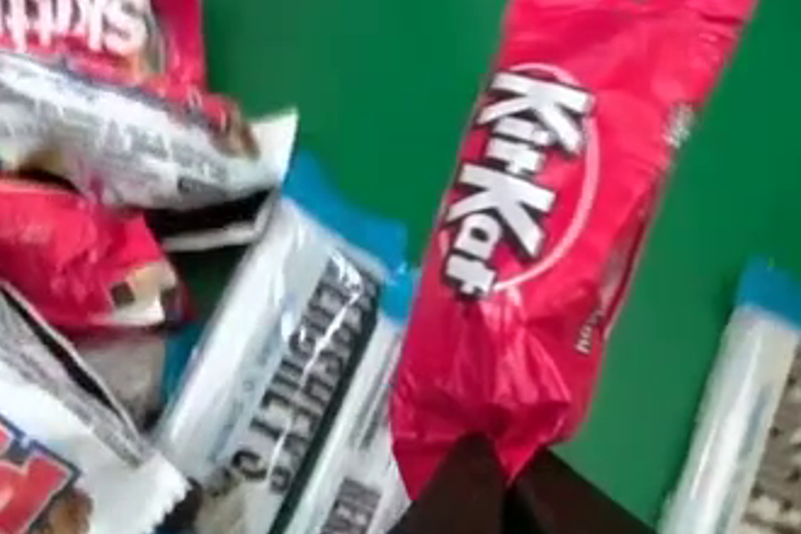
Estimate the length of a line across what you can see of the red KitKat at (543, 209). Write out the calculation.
Actual size ≈ 2.7 cm
Opposite edges: (455, 172), (639, 249)
Size in pixels = sqrt((639 - 455)^2 + (249 - 172)^2) = 199 px
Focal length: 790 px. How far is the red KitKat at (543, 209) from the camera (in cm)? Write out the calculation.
Depth = focal length * actual size / size in pixels = 790 * 2.7 / 199 = 10.7 cm
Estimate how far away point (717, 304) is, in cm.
18.2
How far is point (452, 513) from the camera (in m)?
0.081
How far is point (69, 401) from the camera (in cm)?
13.8
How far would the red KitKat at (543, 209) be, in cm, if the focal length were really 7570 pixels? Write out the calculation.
Depth = focal length * actual size / size in pixels = 7570 * 2.7 / 199 = 102.7 cm
